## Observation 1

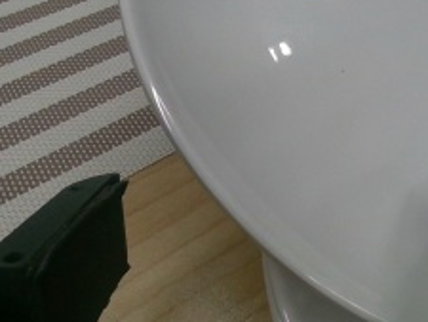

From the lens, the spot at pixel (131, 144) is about 15.6 centimetres away.
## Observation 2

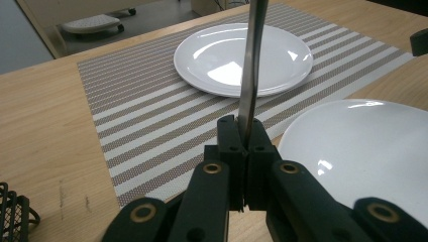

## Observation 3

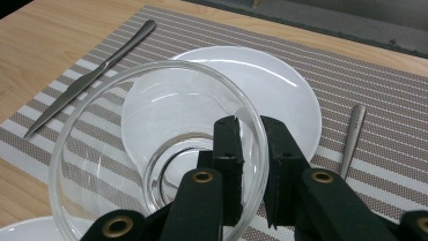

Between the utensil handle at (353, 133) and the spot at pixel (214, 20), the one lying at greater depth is the spot at pixel (214, 20).
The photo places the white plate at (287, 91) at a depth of 27.7 centimetres.
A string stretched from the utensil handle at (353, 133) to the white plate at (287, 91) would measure 8.0 centimetres.
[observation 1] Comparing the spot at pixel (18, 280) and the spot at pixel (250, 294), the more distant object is the spot at pixel (250, 294).
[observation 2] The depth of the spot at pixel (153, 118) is 26.3 centimetres.
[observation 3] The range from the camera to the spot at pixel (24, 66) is 34.7 centimetres.
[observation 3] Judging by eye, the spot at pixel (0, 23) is 41.3 centimetres from the camera.
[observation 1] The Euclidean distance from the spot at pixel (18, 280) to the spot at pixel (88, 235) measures 1.7 centimetres.
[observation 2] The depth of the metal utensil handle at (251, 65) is 7.8 centimetres.
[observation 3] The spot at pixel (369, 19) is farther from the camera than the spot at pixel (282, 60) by 100.7 centimetres.
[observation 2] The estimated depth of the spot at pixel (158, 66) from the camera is 34.0 centimetres.
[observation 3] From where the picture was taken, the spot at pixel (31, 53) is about 36.3 centimetres away.
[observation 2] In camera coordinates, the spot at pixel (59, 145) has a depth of 24.1 centimetres.
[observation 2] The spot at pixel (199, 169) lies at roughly 7.2 centimetres from the camera.
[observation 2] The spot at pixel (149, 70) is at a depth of 33.5 centimetres.
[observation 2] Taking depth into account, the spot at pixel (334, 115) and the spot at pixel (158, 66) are 25.2 centimetres apart.
